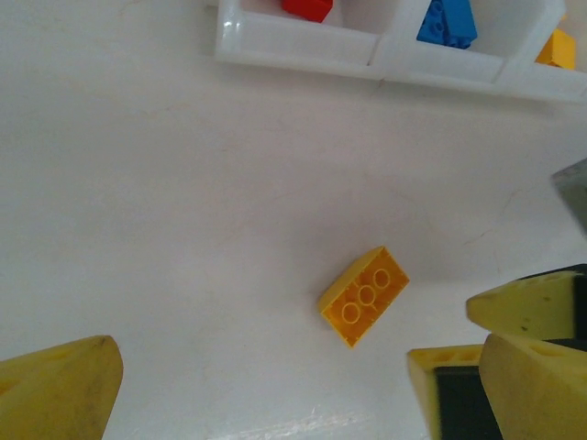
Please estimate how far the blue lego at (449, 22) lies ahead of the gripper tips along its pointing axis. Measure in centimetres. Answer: ~24.9 centimetres.
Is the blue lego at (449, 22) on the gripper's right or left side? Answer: Right.
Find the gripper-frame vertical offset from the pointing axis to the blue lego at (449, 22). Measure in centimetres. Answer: 9.0 centimetres up.
